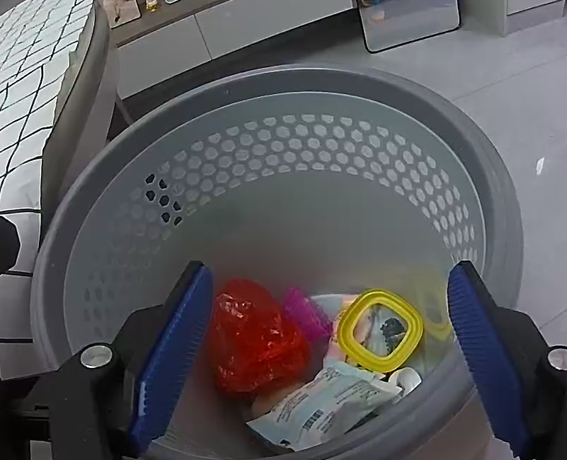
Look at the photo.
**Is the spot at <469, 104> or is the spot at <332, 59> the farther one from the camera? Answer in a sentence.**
Of the two, the spot at <469, 104> and the spot at <332, 59>, the farther is the spot at <332, 59>.

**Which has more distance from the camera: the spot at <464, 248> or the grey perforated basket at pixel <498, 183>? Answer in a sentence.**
When the grey perforated basket at pixel <498, 183> and the spot at <464, 248> are compared by camera distance, the farther is the spot at <464, 248>.

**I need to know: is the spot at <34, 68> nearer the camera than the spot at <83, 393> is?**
No

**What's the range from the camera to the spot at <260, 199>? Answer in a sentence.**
From the viewpoint of this photo, the spot at <260, 199> is 35.8cm away.

